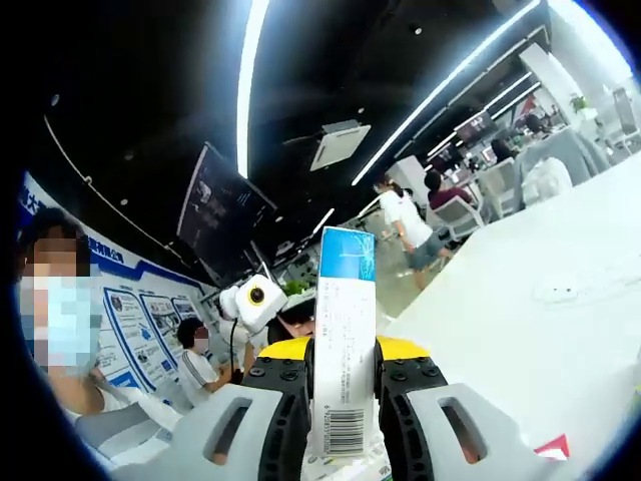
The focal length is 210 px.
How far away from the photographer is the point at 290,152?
9.911ft

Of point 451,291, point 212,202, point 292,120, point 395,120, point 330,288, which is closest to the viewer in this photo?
point 330,288

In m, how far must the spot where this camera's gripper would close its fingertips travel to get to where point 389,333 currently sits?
0.504

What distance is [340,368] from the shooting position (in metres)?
0.089

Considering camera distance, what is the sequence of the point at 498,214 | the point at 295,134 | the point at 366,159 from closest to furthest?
the point at 498,214
the point at 295,134
the point at 366,159

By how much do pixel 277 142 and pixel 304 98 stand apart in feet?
2.521

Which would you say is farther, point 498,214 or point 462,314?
point 498,214

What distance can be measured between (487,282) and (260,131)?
107.92 inches

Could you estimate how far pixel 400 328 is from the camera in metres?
0.561

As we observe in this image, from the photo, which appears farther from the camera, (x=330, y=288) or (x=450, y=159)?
(x=450, y=159)

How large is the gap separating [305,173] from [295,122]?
4.545 ft

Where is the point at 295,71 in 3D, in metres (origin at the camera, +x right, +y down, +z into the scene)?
(-0.482, -1.829, 1.665)

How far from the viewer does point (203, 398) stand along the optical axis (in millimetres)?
1003

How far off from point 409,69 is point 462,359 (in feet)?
11.690

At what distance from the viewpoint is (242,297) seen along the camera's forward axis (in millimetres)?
263

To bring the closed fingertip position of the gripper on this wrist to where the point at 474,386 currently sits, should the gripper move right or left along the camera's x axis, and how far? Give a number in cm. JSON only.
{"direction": "right", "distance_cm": 18.5}

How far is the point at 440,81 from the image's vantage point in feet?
8.797

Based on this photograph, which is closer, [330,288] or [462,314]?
[330,288]

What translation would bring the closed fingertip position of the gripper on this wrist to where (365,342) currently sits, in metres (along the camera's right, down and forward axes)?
(0.000, -0.007, -0.030)

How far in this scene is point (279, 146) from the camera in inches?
108.20

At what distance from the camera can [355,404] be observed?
7.9cm

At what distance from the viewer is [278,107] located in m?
2.058

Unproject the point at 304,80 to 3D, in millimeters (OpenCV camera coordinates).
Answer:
(-412, -1846, 1853)

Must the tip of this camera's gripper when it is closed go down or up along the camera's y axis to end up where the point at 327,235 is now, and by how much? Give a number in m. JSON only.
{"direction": "up", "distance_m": 0.060}

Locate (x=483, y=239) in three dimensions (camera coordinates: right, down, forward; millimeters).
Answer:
(580, -18, 733)

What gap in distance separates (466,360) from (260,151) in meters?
3.079

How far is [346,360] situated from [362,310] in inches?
1.08
